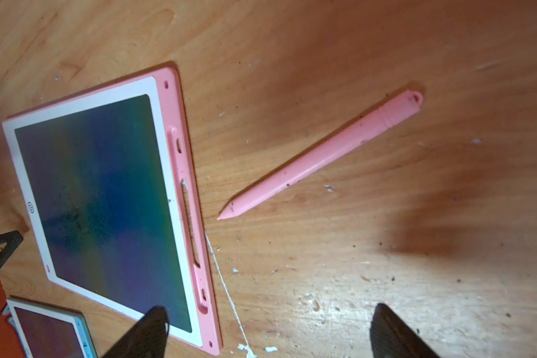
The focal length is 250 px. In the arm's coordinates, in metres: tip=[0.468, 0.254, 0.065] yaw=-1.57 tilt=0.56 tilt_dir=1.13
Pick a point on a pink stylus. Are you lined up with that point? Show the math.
Pink stylus: at (321, 154)
Where the gripper would land: (314, 263)
Error right in the picture ~ 0.002 m
Error up in the picture ~ 0.055 m
Picture right, in the arm's axes = (cos(yaw), sin(yaw)) = (cos(-1.57), sin(-1.57)) = (0.001, -1.000)
Picture up, in the arm's axes = (-sin(yaw), cos(yaw)) = (1.000, 0.001)
Move = error right * picture right + error up * picture up = 0.002 * (0.001, -1.000) + 0.055 * (1.000, 0.001) = (0.055, -0.002) m
Target = tip + move = (0.468, 0.254) + (0.055, -0.002) = (0.523, 0.252) m
Length of the move = sqrt(0.055**2 + (-0.002)**2) = 0.055 m
Lined up (within 0.02 m)? 0.055 >= 0.02, so no
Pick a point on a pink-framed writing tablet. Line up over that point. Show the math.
Pink-framed writing tablet: at (96, 191)
Where the gripper would land: (314, 263)
Error right in the picture ~ -0.205 m
Error up in the picture ~ 0.009 m
Picture right, in the arm's axes = (cos(yaw), sin(yaw)) = (cos(-1.57), sin(-1.57)) = (0.001, -1.000)
Picture up, in the arm's axes = (-sin(yaw), cos(yaw)) = (1.000, 0.001)
Move = error right * picture right + error up * picture up = -0.205 * (0.001, -1.000) + 0.009 * (1.000, 0.001) = (0.009, 0.205) m
Target = tip + move = (0.468, 0.254) + (0.009, 0.205) = (0.477, 0.459) m
Length of the move = sqrt(0.009**2 + 0.205**2) = 0.205 m
Already lined up (within 0.02 m)? 0.205 >= 0.02, so no
